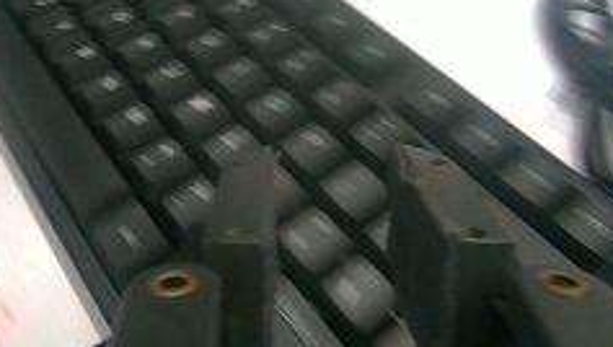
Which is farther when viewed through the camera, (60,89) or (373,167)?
(60,89)

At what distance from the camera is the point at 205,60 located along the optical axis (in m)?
0.188

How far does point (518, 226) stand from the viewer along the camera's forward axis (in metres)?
0.151

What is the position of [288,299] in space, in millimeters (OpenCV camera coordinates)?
(-5, 31, 139)

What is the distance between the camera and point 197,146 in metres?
0.168

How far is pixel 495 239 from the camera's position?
7.4 centimetres

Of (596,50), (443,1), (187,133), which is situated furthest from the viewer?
(443,1)

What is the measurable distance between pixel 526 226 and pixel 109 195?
0.115 metres

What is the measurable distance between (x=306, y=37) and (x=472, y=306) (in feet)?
0.472

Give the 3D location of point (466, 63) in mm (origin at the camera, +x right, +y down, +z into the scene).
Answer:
(62, -43, 221)

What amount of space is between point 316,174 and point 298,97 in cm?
3.3

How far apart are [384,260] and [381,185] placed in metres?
0.023

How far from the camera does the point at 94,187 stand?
16.0 cm

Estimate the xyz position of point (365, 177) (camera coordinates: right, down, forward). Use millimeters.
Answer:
(16, 1, 159)

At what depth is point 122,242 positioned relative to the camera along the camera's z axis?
15.0cm

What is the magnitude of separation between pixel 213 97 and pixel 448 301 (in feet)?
0.399

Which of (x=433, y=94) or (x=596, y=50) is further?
(x=596, y=50)

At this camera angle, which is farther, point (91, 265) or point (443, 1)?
point (443, 1)

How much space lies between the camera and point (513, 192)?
15.7 centimetres

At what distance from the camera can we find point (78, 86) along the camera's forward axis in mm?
184

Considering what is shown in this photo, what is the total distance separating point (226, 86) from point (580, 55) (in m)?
0.131

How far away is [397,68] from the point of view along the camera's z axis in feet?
0.610

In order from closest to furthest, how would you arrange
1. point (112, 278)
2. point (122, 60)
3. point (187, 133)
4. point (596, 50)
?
1. point (112, 278)
2. point (187, 133)
3. point (122, 60)
4. point (596, 50)
